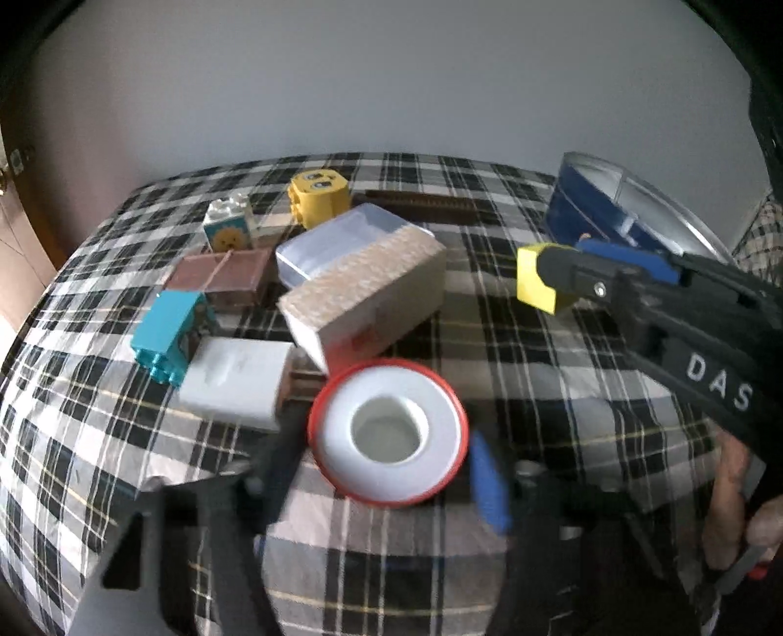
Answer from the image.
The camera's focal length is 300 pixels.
[request] which way does the sandy-topped box at 367,298 need to move to get to the cube at 537,280? left or right?
[reply] right
[request] Direction check: does moving the cube at 537,280 to the white charger at 236,382 mean going left or right in the image?
[reply] left
[request] Does the sandy-topped box at 367,298 have a width above 11 centimetres? (yes/no)
[reply] no
[request] which way does the teal brick at 168,332 need to move to get to the sandy-topped box at 367,298? left or right?
[reply] right
[request] To reach the round blue cookie tin at 586,215, which is stationary, would the red-rimmed white tape roll at 387,436 move closer to the camera or farther from the camera?
[reply] farther
[request] In this photo, would you say the round blue cookie tin at 586,215 is down or up from the red-rimmed white tape roll at 387,436?
[reply] up
[request] The white charger at 236,382 is where the round blue cookie tin at 586,215 needs to go. Does it have to move closer to the camera or farther from the camera?
[reply] closer
[request] Destination is the brown box at 221,276. Moving the red-rimmed white tape roll at 387,436 there: closer to the camera or farther from the camera?
[reply] farther
